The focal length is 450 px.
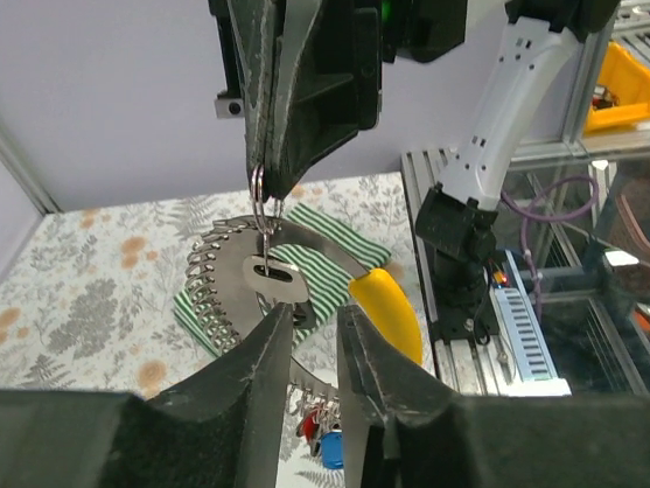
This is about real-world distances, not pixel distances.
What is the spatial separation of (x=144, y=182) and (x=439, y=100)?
23.12 inches

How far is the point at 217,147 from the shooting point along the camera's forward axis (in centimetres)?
85.4

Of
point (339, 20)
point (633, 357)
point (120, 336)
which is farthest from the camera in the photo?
point (120, 336)

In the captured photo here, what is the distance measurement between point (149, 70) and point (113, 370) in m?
0.482

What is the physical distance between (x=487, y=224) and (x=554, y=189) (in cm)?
28.4

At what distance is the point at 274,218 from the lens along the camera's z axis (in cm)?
14.6

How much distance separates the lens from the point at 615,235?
25.46 inches

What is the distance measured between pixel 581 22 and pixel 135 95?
0.669 metres

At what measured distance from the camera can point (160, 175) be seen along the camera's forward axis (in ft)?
2.948

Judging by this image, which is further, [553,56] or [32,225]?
[32,225]

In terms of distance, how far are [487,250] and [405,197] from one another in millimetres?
264

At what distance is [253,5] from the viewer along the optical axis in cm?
16.0

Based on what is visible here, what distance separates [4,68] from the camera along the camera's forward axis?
2.463 feet

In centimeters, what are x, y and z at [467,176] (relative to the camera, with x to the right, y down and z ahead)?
(15.8, -7.5, 50.8)

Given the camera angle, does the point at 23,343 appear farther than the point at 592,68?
No

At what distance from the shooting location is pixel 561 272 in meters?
0.613

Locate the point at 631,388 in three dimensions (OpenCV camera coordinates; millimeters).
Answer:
(335, 157, 487)

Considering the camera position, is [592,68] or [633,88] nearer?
[592,68]

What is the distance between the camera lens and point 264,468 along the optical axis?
0.307 ft

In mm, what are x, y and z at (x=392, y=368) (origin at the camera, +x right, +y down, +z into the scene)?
(13, 25, 89)

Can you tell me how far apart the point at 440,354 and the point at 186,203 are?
1.800 feet

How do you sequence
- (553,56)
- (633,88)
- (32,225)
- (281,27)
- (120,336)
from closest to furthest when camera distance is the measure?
1. (281,27)
2. (553,56)
3. (120,336)
4. (633,88)
5. (32,225)

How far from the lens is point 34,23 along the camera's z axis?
0.703 m
